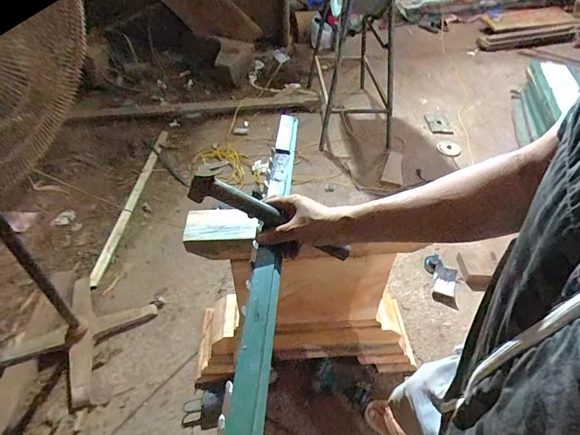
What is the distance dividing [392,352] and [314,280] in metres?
0.48

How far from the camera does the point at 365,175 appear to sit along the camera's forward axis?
2.16m

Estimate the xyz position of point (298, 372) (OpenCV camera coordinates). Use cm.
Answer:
(3.1, 53.5, 126.6)

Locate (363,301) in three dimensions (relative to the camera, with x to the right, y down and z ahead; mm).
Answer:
(230, 262, 1142)

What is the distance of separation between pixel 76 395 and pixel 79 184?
1.09 m

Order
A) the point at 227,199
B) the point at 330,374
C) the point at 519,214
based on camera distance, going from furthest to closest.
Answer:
the point at 330,374 > the point at 227,199 > the point at 519,214

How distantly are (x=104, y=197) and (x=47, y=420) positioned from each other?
41.80 inches

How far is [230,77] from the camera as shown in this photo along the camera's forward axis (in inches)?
109.02

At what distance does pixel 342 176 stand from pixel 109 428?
5.100ft

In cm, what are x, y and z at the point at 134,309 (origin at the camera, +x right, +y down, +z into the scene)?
(-60.3, 35.5, 142.9)

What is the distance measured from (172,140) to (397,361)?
168.5 centimetres

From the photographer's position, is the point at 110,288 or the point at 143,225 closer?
the point at 110,288

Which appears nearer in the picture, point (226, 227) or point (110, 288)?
point (226, 227)

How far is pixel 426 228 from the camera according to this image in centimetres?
46.2

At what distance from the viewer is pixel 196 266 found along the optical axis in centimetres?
159.6

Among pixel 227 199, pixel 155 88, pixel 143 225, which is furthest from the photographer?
pixel 155 88

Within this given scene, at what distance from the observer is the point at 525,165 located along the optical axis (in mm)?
396

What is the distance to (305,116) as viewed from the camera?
99.63 inches

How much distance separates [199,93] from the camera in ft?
7.78

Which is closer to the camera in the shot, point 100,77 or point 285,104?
point 100,77

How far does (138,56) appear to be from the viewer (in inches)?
95.85

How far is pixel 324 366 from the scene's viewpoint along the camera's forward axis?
1277mm

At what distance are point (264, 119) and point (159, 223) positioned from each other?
1025mm
